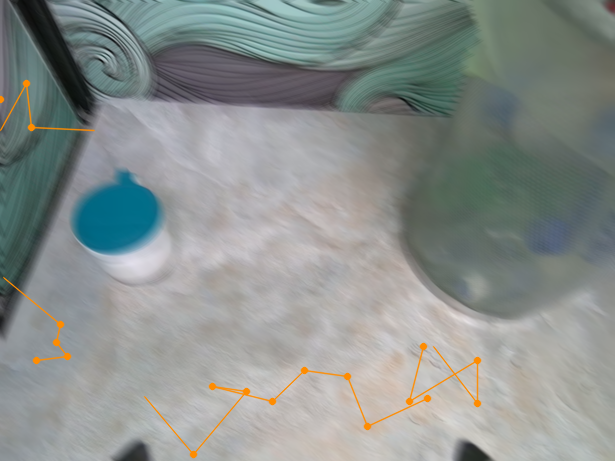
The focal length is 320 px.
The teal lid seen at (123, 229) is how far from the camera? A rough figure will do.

Around 324 mm.

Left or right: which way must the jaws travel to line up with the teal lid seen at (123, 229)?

Confirmed: left.

